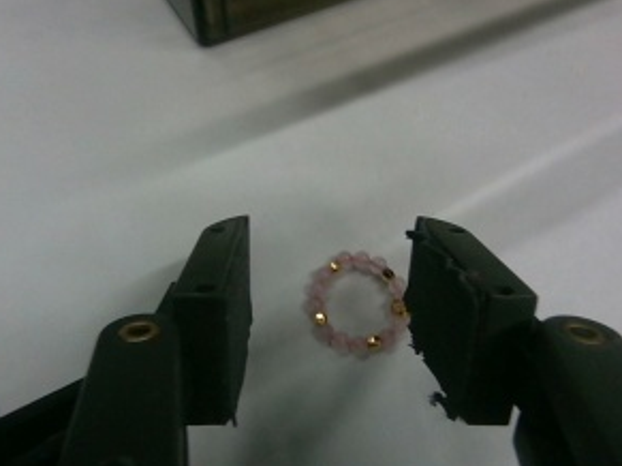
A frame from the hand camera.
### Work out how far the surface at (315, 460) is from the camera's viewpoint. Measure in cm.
10.4 cm.

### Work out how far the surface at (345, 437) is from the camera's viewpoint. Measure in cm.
10.7 cm.

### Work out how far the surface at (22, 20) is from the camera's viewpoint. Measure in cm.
16.6 cm.

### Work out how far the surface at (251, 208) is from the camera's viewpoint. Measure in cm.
13.6 cm.

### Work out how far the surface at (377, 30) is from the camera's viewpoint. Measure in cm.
17.8 cm.

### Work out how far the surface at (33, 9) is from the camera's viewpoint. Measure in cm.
16.9 cm.

